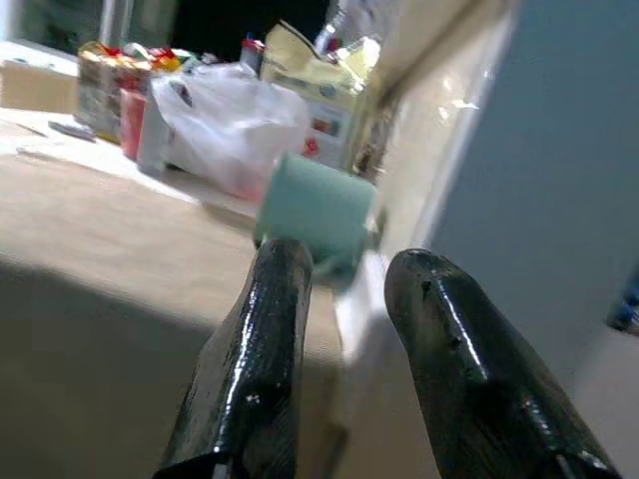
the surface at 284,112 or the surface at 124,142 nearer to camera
surface at 284,112
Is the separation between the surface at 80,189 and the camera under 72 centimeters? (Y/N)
Y.
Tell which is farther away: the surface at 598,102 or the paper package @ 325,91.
paper package @ 325,91
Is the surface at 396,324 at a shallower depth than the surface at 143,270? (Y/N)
Y.
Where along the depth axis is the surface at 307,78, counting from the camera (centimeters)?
53.5
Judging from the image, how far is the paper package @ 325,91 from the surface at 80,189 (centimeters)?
31.4
